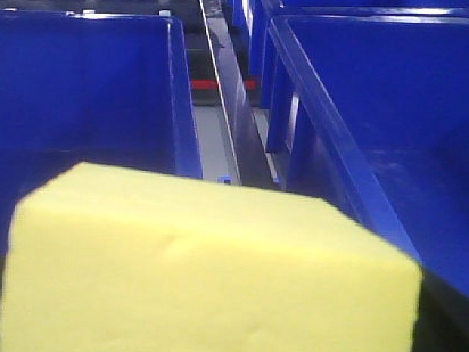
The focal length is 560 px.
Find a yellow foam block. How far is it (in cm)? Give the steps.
Location: (206, 305)
Endpoints: (0, 293), (414, 337)
Apparent size = √((414 − 0)² + (337 − 293)²) = 416 px
Physical size ≈ 6.1 cm
Distance from the camera = focal length × physical size ÷ apparent size = 560 × 6.1 ÷ 416 = 8.2 cm
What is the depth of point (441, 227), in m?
0.579
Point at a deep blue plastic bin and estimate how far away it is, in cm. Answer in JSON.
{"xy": [51, 89], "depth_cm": 65.0}
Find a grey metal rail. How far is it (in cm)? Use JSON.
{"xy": [224, 100], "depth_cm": 80.8}
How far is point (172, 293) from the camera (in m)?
0.078
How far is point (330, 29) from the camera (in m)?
0.613
